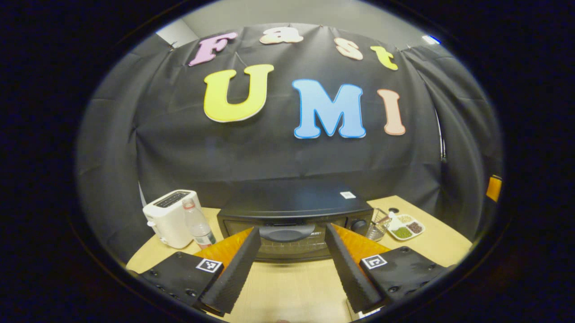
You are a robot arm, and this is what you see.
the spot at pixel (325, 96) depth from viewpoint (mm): 605
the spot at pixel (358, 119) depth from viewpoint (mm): 630
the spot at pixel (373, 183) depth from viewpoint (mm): 692
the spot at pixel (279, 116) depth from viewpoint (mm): 610
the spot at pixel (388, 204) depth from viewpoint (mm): 562
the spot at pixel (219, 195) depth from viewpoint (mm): 658
